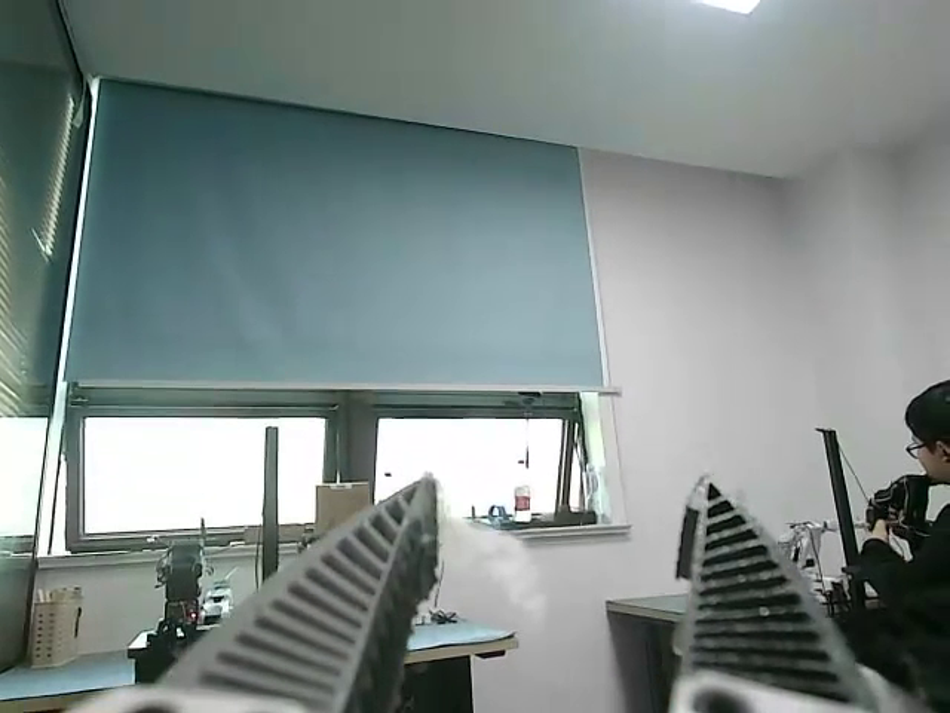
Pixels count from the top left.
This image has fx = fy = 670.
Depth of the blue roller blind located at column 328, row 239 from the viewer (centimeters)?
The blue roller blind located at column 328, row 239 sits about 193.1 centimeters away.
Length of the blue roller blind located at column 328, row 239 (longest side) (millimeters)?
Best guess, 1464 millimeters.
